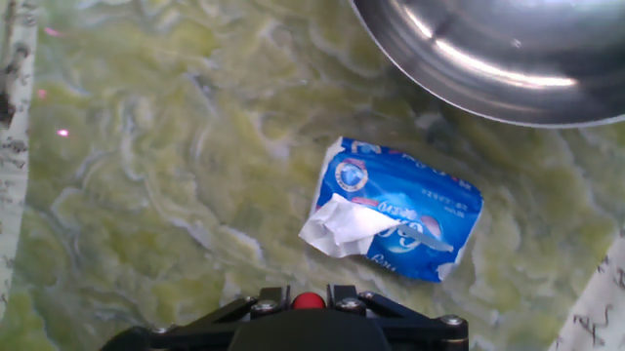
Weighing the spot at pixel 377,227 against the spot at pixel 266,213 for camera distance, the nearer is the spot at pixel 377,227.
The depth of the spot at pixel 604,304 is 0.41m.
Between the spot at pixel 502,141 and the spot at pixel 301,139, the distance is 0.19m.
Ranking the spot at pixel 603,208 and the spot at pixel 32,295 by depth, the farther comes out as the spot at pixel 32,295.
